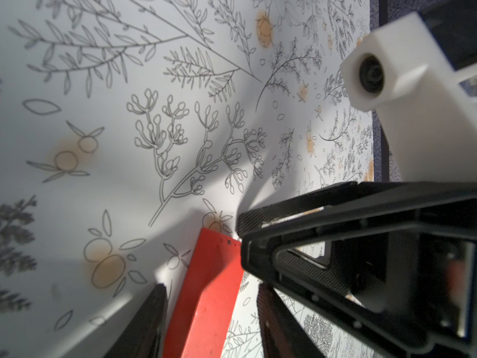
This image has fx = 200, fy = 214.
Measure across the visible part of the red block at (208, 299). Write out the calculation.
True size ~ 3.0 cm
Opposite edges: (180, 292), (233, 306)
Apparent size = sqrt((233 - 180)**2 + (306 - 292)**2) = 55 px
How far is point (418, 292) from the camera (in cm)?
7.2
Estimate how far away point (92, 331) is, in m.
0.079
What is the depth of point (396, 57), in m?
0.089
